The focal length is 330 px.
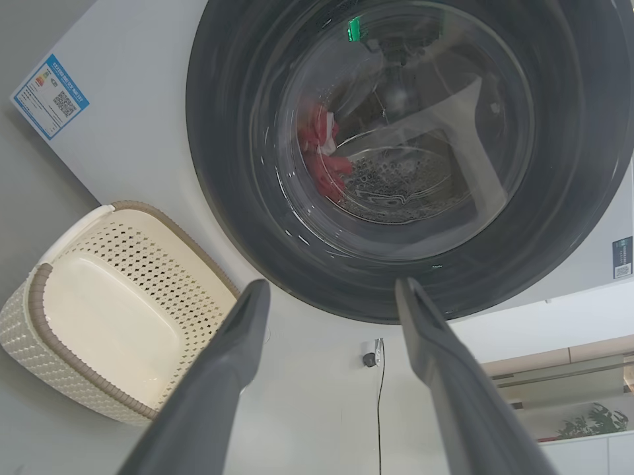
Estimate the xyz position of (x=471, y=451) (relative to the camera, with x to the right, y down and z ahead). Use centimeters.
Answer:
(2.6, 3.6, 5.3)

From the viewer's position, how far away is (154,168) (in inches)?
15.54

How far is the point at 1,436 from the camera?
32.5 cm

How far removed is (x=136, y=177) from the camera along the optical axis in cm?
40.3

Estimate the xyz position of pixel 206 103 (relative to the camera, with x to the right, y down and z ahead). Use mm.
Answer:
(-112, -134, 326)

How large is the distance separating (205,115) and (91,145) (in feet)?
0.53

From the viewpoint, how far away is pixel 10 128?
1.282ft

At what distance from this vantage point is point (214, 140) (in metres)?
0.35

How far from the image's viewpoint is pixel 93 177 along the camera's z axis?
0.41 metres

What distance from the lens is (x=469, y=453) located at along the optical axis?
0.05 meters

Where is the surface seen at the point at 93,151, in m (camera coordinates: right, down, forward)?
(-0.267, -0.103, 0.386)

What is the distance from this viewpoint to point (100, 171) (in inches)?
15.77

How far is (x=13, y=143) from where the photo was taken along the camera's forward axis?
1.305 ft
